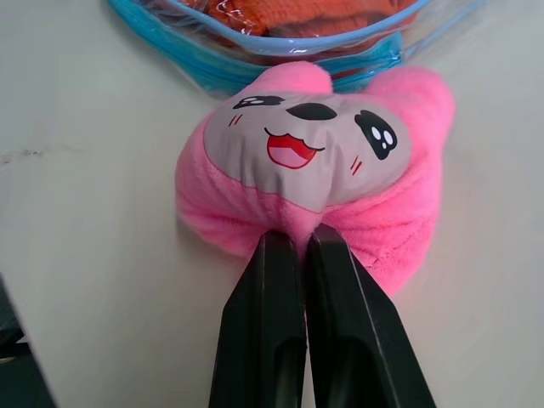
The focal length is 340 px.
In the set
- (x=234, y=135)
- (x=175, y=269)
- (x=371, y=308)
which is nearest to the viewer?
(x=371, y=308)

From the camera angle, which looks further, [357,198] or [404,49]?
[404,49]

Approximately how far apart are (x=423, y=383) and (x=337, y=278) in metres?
0.022

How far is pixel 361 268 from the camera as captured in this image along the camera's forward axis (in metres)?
0.071

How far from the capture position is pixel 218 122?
0.319ft

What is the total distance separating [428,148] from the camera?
10.6cm

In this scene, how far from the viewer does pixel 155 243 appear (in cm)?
15.0

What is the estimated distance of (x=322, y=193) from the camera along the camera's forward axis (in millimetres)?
83

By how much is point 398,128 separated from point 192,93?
12.3 centimetres

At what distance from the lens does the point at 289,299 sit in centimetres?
6.3

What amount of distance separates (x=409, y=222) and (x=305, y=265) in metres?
0.041

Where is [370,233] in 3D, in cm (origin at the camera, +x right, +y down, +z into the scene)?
(3.0, 0.9, 9.9)

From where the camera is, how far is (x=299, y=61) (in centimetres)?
14.9

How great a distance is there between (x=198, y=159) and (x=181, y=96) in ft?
0.342

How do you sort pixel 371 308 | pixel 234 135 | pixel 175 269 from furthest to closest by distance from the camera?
pixel 175 269, pixel 234 135, pixel 371 308

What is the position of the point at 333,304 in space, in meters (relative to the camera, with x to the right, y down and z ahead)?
(0.012, 0.019, 0.062)

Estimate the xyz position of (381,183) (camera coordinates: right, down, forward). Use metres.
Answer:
(0.031, -0.006, 0.093)

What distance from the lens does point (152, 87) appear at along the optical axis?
0.195 m

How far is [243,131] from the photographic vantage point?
9.0 cm

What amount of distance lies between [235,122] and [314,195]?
3.1cm

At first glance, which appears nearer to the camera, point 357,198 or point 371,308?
point 371,308

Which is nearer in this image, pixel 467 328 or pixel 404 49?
pixel 467 328

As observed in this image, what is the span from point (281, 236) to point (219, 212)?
28 millimetres
